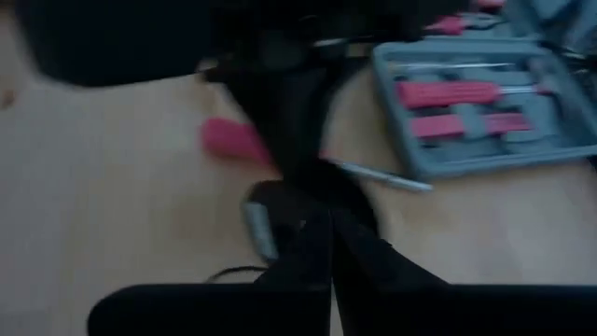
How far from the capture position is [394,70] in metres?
0.257

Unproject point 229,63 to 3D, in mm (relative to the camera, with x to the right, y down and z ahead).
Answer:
(-28, -43, 122)

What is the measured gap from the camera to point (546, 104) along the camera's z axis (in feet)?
0.914

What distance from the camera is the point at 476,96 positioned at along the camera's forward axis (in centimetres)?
26.4

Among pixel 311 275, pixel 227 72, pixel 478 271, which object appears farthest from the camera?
pixel 478 271

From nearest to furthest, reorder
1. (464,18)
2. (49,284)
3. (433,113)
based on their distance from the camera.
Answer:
(49,284) < (433,113) < (464,18)

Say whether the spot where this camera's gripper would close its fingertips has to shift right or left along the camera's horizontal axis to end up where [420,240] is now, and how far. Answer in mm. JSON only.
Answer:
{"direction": "right", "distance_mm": 76}

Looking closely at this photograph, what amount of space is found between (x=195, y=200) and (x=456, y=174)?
0.192m

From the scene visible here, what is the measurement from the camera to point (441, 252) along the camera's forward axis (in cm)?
21.6

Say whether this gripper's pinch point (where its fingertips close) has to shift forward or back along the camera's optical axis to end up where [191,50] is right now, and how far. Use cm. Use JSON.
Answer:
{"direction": "back", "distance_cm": 2.5}

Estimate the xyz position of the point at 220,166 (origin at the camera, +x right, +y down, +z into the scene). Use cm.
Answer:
(-5.5, -0.2, 21.2)

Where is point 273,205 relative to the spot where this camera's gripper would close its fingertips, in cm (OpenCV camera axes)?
(-2.3, -0.1, 4.0)

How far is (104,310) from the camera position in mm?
35

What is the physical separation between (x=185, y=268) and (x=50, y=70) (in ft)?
0.443

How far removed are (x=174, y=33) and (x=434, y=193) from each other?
217mm

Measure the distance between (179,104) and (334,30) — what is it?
0.144 metres

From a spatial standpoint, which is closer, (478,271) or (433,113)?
(478,271)

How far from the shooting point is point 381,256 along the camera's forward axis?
69 mm

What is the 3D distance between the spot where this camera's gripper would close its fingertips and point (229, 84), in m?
0.081

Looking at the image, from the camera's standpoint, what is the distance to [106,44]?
71 mm

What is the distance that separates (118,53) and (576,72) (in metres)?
0.401

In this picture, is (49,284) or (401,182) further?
(401,182)

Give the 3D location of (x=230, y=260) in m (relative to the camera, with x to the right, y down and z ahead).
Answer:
(-0.043, 0.056, 0.187)

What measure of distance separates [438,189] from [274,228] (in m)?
0.152

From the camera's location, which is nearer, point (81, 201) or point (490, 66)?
point (81, 201)

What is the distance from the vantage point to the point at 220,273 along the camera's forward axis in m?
0.182

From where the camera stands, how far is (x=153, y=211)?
0.190 meters
